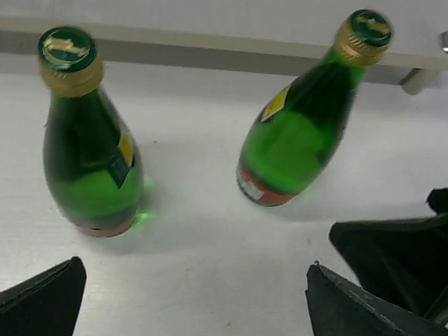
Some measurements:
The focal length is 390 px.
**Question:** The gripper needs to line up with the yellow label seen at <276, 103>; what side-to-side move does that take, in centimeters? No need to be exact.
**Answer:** Right by 5cm.

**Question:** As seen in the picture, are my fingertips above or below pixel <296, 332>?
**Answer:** Above.

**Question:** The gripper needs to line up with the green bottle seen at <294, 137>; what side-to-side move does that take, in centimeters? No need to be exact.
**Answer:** Right by 6cm.

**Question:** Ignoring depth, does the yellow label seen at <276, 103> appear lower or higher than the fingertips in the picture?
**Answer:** Higher.

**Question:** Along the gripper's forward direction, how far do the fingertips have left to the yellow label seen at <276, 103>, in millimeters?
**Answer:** 159mm.

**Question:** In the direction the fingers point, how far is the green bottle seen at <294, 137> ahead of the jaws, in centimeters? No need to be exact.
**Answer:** 14cm.

